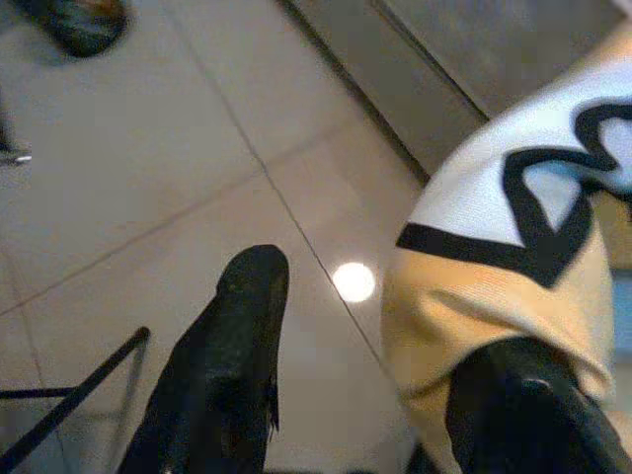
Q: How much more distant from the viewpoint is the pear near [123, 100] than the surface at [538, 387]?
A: Not in view
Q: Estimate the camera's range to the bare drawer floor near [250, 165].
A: No bare drawer floor visible
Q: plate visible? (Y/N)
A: N
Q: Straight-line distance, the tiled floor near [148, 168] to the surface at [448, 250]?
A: ~873 millimeters
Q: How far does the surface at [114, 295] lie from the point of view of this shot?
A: ~811 millimeters
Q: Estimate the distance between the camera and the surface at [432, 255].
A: ~91 millimeters
